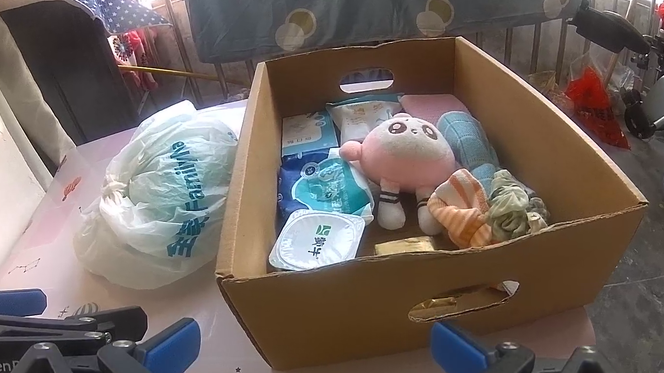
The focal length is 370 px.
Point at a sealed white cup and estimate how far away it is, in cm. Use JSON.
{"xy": [316, 240], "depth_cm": 27.3}
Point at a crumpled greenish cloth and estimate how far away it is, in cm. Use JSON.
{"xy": [510, 208], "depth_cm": 25.6}
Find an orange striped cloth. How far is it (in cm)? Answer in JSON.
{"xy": [459, 208], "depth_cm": 29.3}
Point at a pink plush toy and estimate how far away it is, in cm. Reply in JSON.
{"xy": [406, 154], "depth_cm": 32.3}
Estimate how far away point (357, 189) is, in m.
0.329
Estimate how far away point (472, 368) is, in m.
0.094
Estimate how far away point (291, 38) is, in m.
1.293
